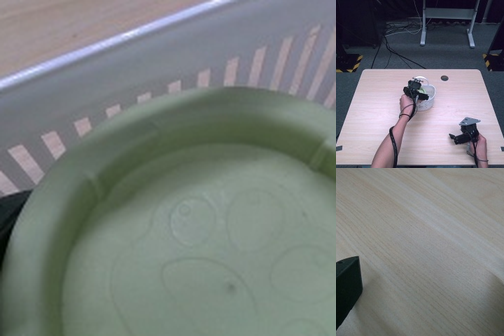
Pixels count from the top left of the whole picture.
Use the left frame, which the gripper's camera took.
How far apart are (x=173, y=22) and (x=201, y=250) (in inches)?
1.96

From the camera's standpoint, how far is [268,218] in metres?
0.074

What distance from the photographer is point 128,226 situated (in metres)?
0.075

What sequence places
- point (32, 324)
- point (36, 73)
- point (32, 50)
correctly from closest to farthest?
1. point (32, 324)
2. point (36, 73)
3. point (32, 50)

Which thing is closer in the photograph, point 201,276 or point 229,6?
point 201,276

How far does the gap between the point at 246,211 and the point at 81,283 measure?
0.102 feet

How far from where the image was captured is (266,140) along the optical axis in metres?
0.079

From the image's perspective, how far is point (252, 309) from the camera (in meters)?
0.068

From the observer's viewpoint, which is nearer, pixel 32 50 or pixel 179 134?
pixel 179 134

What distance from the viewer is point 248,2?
0.098 meters

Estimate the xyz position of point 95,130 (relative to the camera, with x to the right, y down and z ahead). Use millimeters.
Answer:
(-13, -7, 78)

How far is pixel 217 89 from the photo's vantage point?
8.1cm

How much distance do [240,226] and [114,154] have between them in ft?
0.084

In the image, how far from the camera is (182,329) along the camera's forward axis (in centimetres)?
6.8

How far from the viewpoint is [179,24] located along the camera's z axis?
0.094 meters

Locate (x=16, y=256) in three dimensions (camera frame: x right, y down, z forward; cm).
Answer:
(-2.5, 1.4, 7.0)
